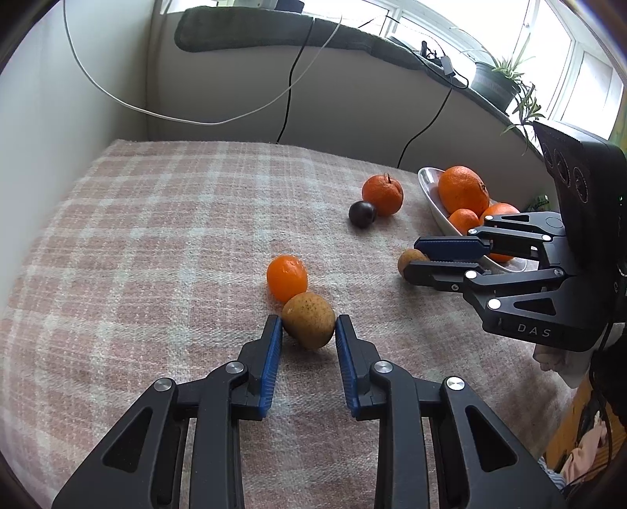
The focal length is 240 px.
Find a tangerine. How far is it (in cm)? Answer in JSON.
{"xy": [286, 274], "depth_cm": 13.6}
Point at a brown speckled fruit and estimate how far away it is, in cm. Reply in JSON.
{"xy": [308, 315], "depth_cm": 11.4}
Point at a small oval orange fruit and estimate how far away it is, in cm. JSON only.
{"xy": [382, 190], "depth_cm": 20.7}
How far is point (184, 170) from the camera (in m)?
0.201
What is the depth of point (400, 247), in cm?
20.5
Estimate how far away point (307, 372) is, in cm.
11.6
